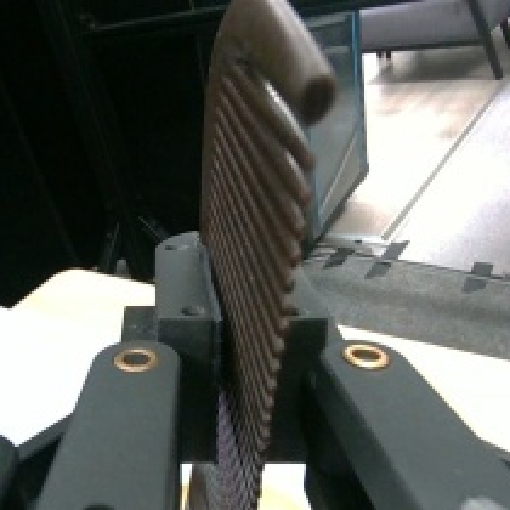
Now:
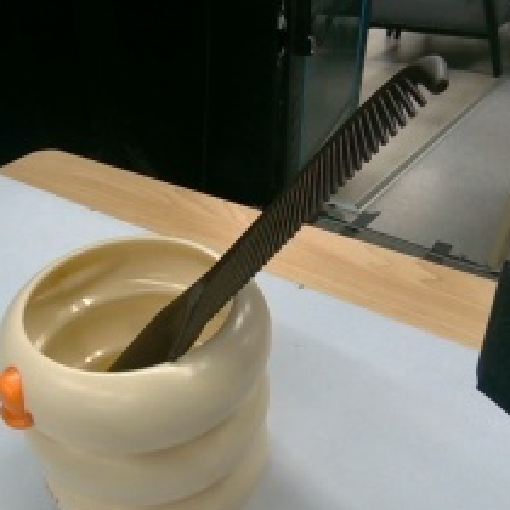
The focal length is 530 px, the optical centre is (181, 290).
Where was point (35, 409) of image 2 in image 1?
out of view
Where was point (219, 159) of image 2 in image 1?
hidden
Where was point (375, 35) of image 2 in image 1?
[367, 60]
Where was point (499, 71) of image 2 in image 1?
[499, 73]
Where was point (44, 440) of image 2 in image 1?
out of view
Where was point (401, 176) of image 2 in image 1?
[423, 198]
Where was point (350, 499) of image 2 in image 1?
out of view
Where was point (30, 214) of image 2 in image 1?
[61, 363]
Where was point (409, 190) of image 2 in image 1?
[434, 212]
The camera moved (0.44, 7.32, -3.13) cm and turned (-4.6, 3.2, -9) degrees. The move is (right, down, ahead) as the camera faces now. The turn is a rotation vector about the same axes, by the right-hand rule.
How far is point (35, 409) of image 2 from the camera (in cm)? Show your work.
In image 1: out of view, so can't triangulate
Depth ≈ 17.0 cm
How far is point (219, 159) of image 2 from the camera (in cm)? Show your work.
In image 1: hidden, so can't triangulate
Depth ≈ 150.4 cm
